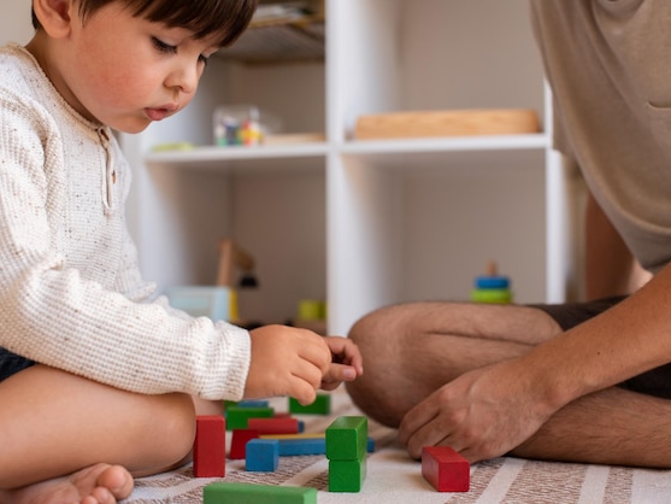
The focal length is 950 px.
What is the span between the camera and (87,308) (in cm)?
81

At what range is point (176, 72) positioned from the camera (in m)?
0.95

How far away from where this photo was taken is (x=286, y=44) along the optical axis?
82.5 inches

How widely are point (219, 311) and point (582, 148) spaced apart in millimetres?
863

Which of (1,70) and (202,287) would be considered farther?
(202,287)

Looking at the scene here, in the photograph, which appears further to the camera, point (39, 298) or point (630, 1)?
point (630, 1)

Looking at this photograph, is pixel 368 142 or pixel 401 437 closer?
pixel 401 437

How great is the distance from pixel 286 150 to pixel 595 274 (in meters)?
0.64

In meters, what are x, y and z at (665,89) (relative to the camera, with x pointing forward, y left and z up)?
(1.10, -0.38, 0.19)

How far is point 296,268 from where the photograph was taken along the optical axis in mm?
2292

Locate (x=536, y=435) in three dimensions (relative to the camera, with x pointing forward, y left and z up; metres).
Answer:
(1.03, -0.22, -0.20)

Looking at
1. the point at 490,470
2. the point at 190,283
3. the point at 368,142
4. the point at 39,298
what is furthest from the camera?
the point at 190,283

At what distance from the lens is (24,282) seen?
793 millimetres

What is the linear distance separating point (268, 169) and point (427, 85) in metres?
0.42

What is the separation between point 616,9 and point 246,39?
1062mm

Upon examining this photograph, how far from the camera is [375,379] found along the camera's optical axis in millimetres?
1153

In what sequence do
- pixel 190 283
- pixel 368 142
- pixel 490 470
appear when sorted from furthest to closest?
pixel 190 283 > pixel 368 142 > pixel 490 470

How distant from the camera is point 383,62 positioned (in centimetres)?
207

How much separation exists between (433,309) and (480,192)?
103cm

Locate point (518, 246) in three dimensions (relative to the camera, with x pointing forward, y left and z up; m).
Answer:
(2.14, -0.41, 0.01)

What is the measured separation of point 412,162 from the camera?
1.96 metres

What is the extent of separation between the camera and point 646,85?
44.3 inches

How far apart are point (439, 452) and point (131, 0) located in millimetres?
525
